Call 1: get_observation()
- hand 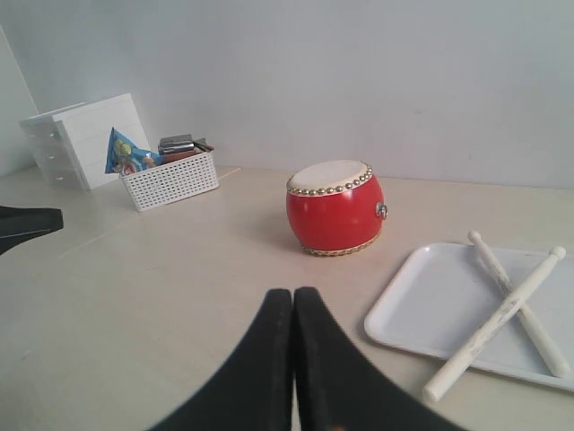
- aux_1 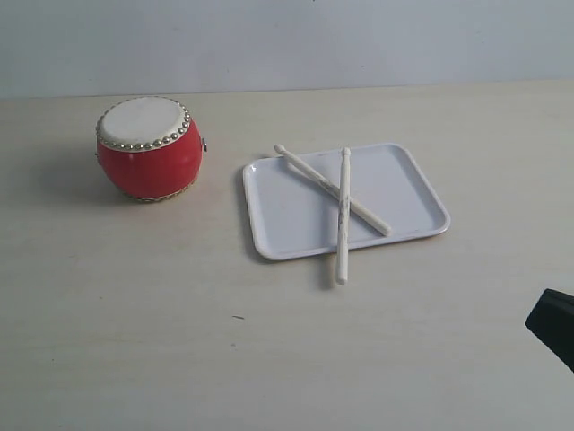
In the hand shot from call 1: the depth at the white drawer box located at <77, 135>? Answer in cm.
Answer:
Somewhere near 130.2 centimeters.
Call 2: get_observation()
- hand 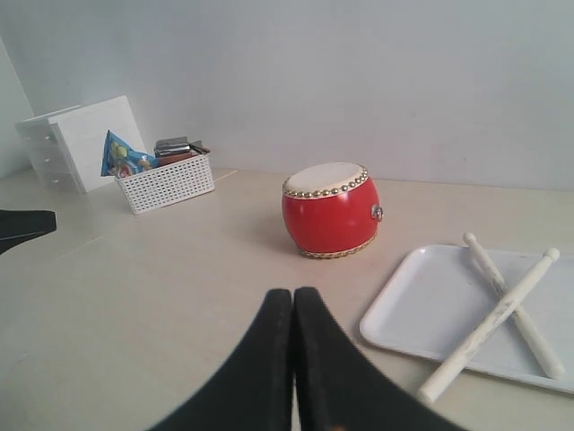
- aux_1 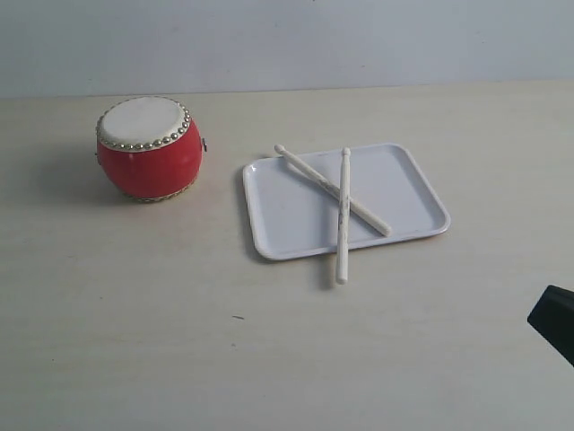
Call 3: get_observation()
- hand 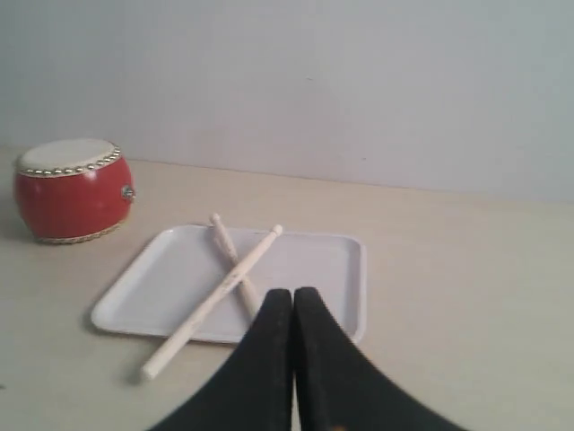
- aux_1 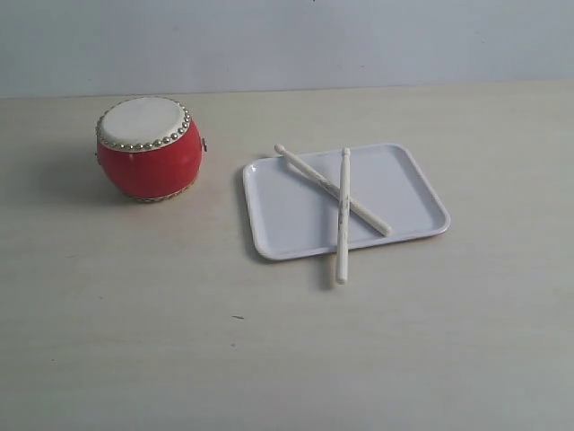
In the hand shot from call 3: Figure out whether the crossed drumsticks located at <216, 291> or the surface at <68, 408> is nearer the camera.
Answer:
Should be the surface at <68, 408>.
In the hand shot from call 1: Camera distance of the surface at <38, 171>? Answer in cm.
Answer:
I'd say 180.7 centimeters.
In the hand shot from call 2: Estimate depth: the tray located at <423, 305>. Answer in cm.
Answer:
The tray located at <423, 305> sits about 47.5 centimeters away.
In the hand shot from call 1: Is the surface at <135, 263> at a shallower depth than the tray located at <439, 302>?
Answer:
No.
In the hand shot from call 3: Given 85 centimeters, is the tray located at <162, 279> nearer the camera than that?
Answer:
Yes.
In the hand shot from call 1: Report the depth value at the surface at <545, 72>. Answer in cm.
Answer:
Depth: 59.3 centimeters.
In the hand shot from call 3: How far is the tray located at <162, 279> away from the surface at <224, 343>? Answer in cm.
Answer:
Around 12.2 centimeters, point to point.
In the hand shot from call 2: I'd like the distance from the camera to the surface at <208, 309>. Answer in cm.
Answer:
Its depth is about 56.6 centimeters.
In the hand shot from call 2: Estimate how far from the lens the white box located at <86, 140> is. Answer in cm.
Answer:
Roughly 132.1 centimeters from the viewpoint.
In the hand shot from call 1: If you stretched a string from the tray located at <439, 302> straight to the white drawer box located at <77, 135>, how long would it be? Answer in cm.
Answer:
About 117.0 centimeters apart.
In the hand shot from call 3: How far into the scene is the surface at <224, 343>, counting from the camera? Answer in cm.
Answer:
Maybe 40.1 centimeters.
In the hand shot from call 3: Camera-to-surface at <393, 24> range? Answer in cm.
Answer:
58.1 centimeters.
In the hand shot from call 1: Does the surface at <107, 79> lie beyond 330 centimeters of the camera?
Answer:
No.
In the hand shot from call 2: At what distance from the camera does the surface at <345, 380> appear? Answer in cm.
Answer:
7.4 centimeters, roughly.
